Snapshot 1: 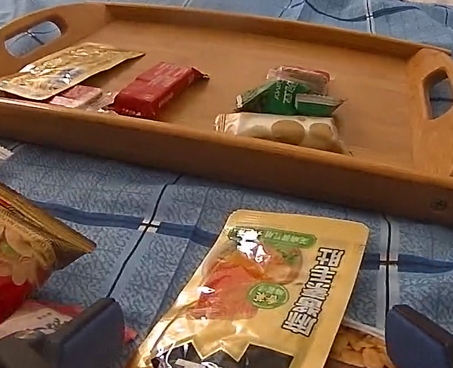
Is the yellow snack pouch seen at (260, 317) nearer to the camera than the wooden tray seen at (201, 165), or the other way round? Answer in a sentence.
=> I'd say the yellow snack pouch.
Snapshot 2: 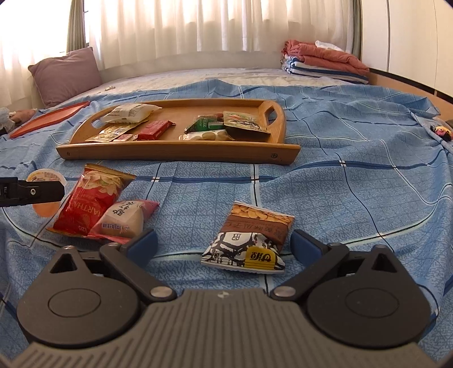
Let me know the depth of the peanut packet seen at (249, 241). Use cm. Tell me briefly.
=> Looks like 13.4 centimetres.
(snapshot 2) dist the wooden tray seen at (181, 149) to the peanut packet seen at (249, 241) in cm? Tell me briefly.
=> About 15.9 centimetres, straight-line.
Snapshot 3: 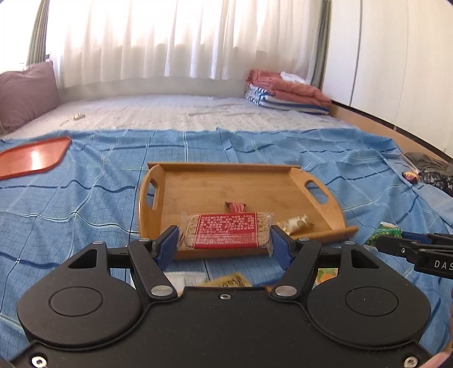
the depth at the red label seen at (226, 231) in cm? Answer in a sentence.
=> The camera is 15.2 centimetres from the red label seen at (226, 231).
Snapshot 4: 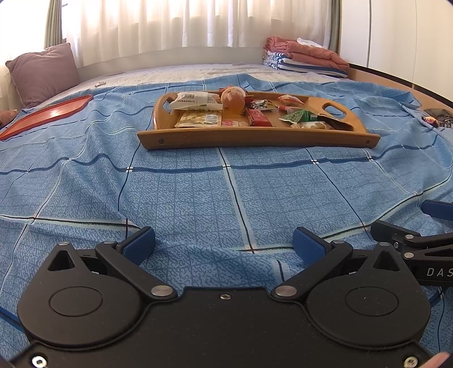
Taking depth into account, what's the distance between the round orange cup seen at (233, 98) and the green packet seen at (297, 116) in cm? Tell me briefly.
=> Approximately 12.2 centimetres.
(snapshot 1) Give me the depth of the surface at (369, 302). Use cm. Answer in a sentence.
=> It's about 18.6 centimetres away.
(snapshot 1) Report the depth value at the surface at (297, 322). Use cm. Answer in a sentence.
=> The camera is 16.5 centimetres from the surface at (297, 322).
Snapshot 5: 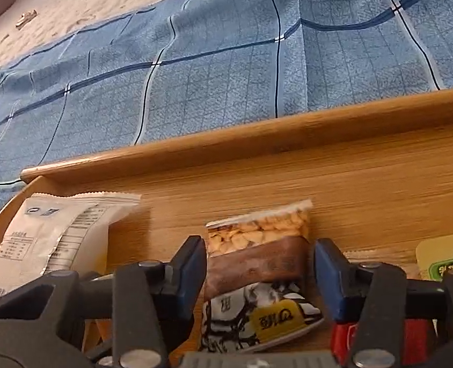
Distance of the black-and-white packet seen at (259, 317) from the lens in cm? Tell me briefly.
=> Maybe 15.1 centimetres.
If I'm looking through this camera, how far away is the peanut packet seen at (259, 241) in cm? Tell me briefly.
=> Close to 18.0 centimetres.
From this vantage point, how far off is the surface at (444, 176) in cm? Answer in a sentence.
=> That's 17.3 centimetres.
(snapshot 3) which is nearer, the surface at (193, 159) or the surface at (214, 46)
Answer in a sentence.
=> That's the surface at (193, 159).
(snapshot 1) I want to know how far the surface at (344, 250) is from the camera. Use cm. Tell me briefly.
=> About 19.9 centimetres.
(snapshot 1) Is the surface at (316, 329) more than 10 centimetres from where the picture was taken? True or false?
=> true
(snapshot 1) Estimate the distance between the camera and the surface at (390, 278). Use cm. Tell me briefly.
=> Approximately 19.5 centimetres.
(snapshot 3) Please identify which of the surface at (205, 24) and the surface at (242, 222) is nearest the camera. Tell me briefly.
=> Going with the surface at (242, 222).
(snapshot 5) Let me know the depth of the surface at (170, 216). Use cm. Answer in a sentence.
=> I'd estimate 22.5 centimetres.
